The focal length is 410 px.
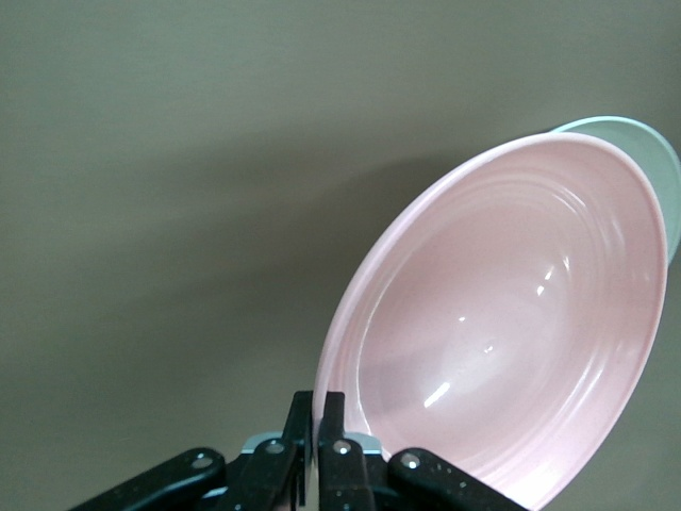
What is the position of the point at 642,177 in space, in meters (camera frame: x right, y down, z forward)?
(0.160, -0.045, 0.220)

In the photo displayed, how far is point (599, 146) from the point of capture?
0.198 meters

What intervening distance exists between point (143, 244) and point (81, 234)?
0.119ft

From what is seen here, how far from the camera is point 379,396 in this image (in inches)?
8.85

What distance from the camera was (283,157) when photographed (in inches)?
10.61

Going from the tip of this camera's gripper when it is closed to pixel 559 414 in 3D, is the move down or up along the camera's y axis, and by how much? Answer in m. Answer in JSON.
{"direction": "down", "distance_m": 0.030}

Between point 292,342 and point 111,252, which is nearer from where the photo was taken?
point 111,252

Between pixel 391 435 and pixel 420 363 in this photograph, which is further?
pixel 391 435

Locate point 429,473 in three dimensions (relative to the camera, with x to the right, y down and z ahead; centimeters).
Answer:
(2.2, 5.4, 10.3)

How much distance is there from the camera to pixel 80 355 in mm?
286

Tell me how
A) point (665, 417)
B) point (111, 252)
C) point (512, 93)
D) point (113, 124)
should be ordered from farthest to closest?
point (665, 417) → point (512, 93) → point (111, 252) → point (113, 124)

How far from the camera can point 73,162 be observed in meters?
0.243

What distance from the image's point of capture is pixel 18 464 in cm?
30.5

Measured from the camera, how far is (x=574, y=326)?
0.779 feet

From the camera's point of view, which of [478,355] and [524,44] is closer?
[478,355]

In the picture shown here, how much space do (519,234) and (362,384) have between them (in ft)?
0.371

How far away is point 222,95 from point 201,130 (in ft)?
0.082

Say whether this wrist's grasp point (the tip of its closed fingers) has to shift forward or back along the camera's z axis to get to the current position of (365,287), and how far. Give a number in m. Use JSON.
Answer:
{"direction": "forward", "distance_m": 0.045}

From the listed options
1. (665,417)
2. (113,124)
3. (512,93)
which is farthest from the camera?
(665,417)

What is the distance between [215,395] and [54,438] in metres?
0.119

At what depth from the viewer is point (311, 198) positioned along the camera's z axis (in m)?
0.284

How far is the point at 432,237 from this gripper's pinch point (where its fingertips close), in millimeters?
104

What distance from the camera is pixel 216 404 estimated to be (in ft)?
1.069

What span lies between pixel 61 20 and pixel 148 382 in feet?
0.773

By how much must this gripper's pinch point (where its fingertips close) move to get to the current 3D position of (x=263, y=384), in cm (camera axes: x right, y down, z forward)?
(-5.4, 3.7, 16.5)

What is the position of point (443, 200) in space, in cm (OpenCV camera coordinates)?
(4.9, -2.9, 20.2)

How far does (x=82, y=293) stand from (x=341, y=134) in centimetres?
20.1
